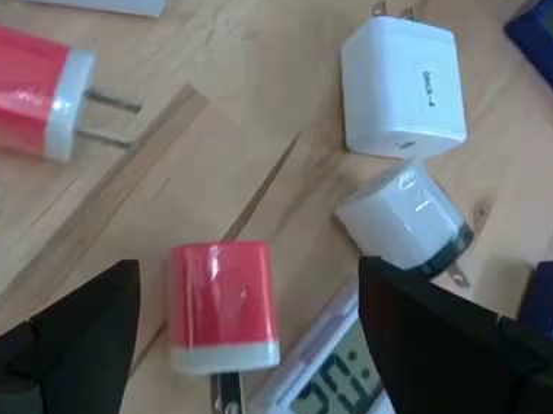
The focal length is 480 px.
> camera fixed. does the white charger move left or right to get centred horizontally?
left
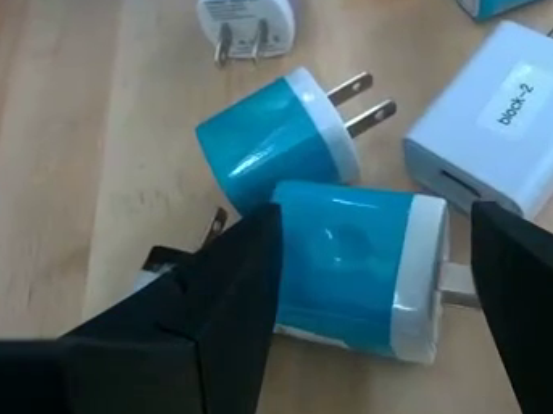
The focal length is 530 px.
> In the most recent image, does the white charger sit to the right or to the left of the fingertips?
right
